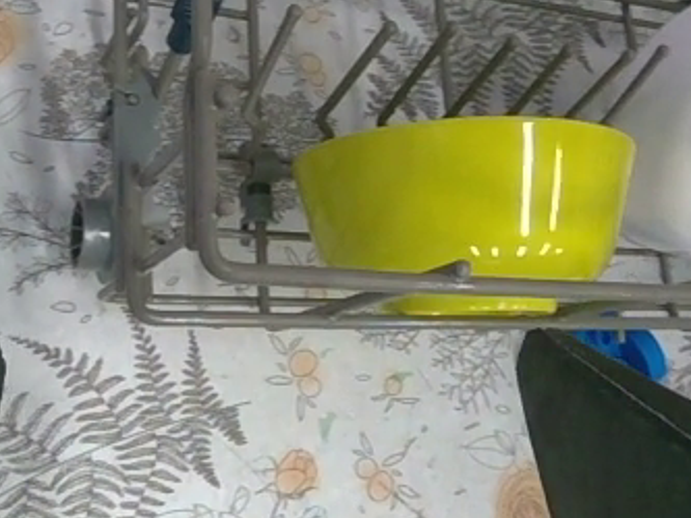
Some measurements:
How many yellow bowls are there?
Just one.
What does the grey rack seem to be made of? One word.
Metal
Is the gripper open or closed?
It looks open.
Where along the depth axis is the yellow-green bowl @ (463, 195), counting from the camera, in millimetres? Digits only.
256
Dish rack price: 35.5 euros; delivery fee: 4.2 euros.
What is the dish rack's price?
The dish rack costs 35.5 euros.
